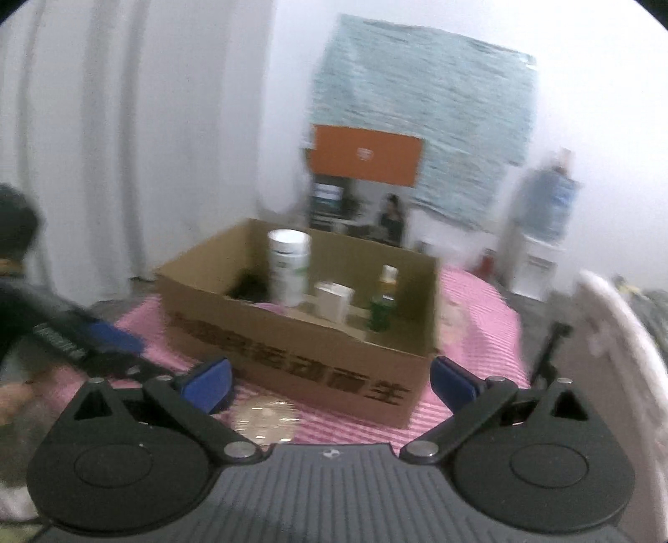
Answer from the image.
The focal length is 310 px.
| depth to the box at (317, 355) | 267 millimeters. |
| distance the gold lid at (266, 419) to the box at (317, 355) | 71 millimeters. |
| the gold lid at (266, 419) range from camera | 239 millimeters. |
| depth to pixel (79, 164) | 788 millimeters. |
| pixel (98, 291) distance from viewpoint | 1052 millimeters. |
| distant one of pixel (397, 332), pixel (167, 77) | Pixel (167, 77). |
